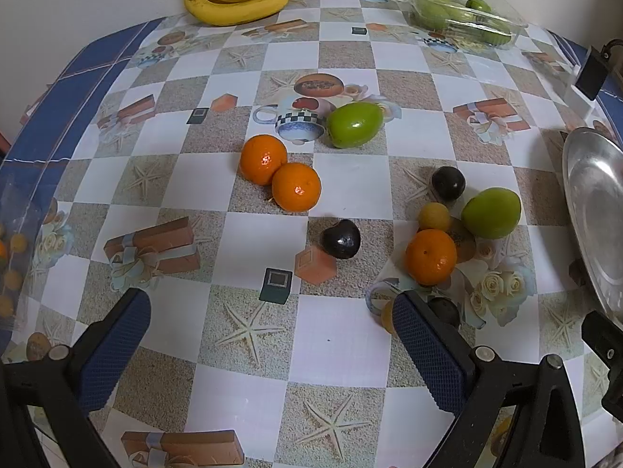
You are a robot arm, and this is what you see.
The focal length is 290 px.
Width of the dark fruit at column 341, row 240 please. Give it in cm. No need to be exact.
3 centimeters
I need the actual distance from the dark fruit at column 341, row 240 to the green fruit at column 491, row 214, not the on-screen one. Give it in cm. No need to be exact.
11 centimeters
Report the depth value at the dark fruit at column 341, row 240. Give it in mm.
186 millimeters
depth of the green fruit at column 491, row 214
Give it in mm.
162 millimeters
